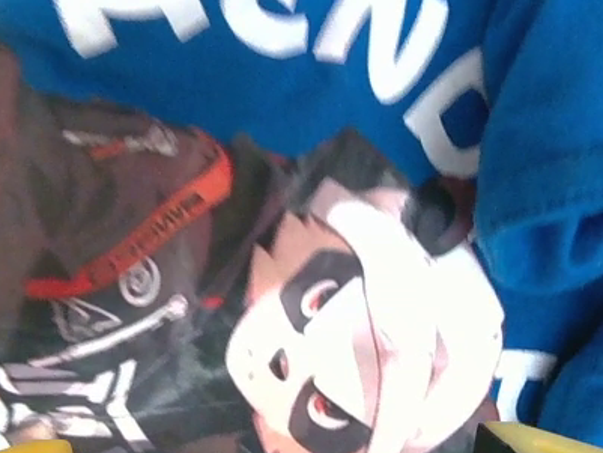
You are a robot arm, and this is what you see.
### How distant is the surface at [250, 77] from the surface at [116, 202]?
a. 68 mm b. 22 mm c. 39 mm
c. 39 mm

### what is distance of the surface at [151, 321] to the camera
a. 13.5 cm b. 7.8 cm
a. 13.5 cm

